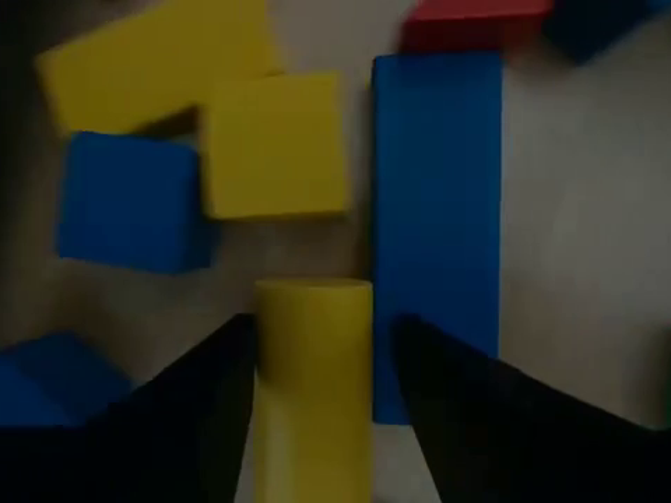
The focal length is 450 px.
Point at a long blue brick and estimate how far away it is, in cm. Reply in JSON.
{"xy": [436, 90], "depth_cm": 10.3}
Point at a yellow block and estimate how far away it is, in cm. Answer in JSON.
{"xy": [312, 390], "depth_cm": 9.6}
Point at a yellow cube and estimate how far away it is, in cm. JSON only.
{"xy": [129, 76], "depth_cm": 10.8}
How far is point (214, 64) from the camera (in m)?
0.11
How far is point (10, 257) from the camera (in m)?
0.13
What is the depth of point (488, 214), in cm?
10.3
